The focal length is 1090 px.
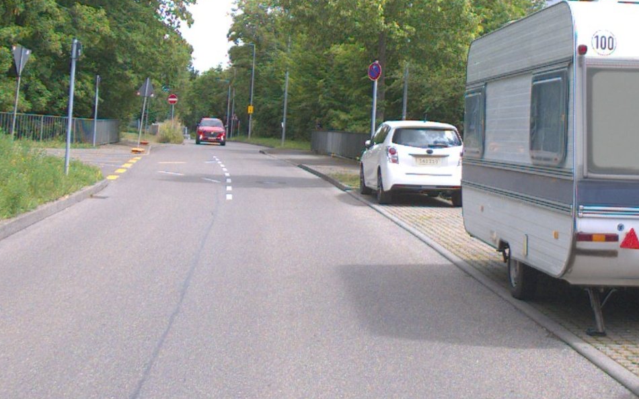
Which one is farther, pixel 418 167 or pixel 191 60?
pixel 191 60

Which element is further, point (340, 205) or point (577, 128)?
point (340, 205)

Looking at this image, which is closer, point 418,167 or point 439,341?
point 439,341

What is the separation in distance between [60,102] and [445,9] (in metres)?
24.7

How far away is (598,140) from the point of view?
7.79 meters

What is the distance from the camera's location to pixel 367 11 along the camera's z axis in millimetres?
26567

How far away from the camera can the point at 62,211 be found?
18.3m

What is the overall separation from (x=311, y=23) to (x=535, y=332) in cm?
2032

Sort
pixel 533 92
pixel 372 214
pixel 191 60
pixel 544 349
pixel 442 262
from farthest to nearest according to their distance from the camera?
1. pixel 191 60
2. pixel 372 214
3. pixel 442 262
4. pixel 533 92
5. pixel 544 349

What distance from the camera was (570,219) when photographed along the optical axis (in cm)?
804

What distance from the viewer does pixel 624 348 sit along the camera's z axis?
7768mm

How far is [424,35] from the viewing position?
94.1ft

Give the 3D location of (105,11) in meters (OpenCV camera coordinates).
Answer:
(-8.76, -7.34, 44.24)

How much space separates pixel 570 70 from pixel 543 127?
108 cm

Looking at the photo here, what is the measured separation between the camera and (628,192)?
7.80 m

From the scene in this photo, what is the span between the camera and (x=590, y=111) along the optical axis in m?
7.81

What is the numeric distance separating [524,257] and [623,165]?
1.85 metres

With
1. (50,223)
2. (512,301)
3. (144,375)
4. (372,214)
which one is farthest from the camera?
(372,214)

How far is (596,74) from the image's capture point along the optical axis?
7.85 meters

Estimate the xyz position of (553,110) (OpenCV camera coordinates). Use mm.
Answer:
(1915, -694, 8833)

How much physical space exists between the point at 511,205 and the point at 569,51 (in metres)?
2.19

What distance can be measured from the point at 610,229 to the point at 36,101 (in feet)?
126

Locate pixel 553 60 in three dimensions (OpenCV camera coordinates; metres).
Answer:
(1.85, -1.05, 8.51)
